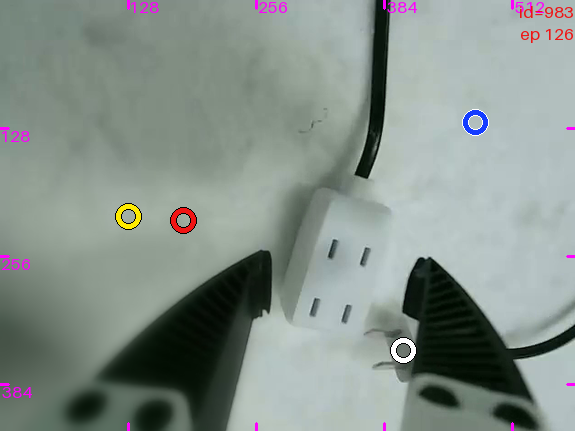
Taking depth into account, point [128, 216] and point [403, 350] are 13.4 cm apart.
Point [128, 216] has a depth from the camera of 16.9 cm.
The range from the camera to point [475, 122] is 18.5 cm.
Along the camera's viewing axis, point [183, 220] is 17.3 cm out.
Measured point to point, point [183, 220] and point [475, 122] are 13.5 cm apart.
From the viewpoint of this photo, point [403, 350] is 19.0 cm away.
